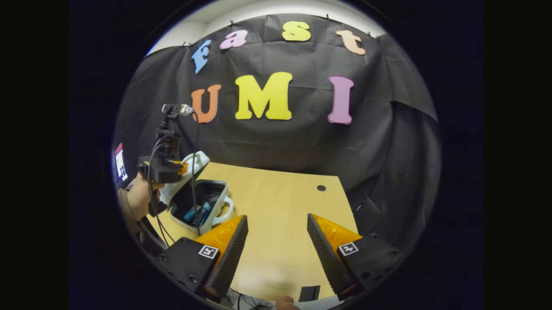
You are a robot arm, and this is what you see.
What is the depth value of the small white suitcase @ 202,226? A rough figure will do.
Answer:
35cm
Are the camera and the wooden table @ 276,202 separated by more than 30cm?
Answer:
yes
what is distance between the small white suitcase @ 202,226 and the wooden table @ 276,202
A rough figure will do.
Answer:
35cm
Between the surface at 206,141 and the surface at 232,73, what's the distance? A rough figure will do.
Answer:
61cm
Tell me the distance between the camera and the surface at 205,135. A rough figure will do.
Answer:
95cm
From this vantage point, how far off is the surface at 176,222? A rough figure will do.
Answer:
42cm
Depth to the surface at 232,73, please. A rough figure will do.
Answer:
70cm
